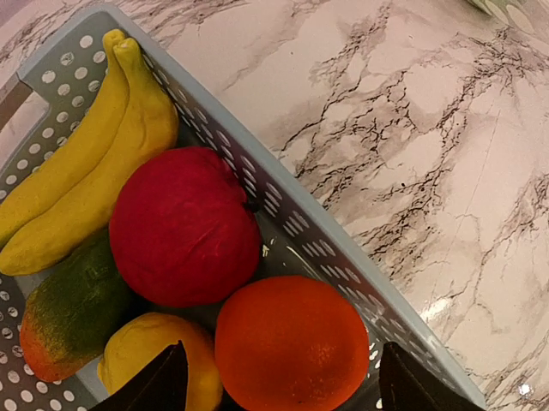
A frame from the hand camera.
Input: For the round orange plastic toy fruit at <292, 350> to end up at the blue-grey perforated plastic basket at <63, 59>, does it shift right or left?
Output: Left.
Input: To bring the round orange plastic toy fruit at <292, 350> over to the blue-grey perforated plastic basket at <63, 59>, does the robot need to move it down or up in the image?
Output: Up.
